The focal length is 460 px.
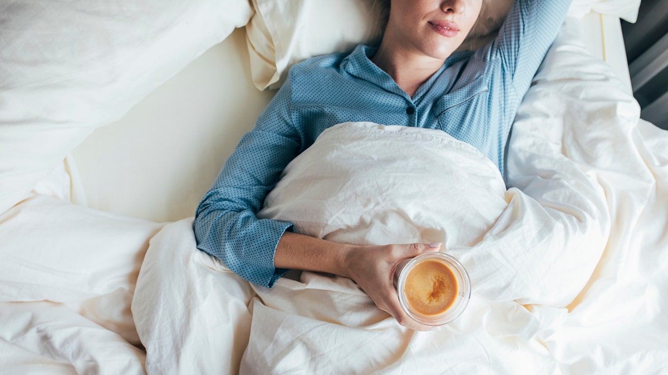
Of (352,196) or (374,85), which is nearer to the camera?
(352,196)

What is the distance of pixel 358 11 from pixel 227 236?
0.72 meters

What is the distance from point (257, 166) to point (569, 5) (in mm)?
884

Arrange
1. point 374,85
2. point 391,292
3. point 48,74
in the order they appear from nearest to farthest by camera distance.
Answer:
point 391,292, point 48,74, point 374,85

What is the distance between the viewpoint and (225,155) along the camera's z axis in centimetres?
119

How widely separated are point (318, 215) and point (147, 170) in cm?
52

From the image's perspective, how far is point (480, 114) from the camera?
3.53 feet

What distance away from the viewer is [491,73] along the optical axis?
111 cm

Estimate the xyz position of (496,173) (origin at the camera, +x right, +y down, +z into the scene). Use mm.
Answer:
(326, -28, 927)

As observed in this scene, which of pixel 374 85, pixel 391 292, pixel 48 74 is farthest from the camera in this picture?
pixel 374 85

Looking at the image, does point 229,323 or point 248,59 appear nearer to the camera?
point 229,323

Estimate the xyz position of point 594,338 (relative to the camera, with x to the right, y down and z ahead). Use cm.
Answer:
(46, 27, 83)

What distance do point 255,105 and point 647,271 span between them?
97 centimetres

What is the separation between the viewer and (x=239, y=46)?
130 centimetres

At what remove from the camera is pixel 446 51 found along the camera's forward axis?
1.07 m

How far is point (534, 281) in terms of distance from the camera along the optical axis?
0.76 m

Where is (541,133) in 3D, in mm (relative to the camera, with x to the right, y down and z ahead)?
(480, -125, 1068)

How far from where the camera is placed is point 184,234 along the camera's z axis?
3.11 feet

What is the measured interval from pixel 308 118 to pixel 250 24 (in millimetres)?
350

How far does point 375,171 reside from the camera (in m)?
0.85

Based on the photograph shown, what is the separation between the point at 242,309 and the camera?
0.89 m

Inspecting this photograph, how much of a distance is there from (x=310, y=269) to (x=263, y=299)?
0.38 feet

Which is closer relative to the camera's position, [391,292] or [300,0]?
[391,292]
